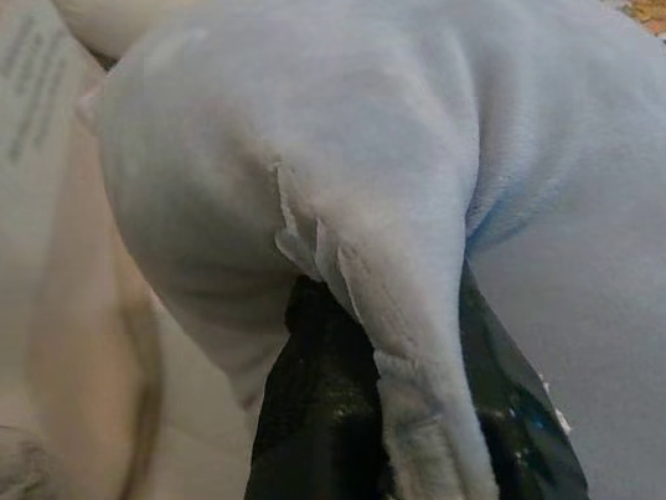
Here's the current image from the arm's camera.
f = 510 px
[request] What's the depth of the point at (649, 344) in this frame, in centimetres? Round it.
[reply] 9
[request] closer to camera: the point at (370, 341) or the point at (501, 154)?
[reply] point at (370, 341)
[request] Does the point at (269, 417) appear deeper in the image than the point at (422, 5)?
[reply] No.
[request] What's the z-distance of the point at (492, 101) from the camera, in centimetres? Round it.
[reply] 10
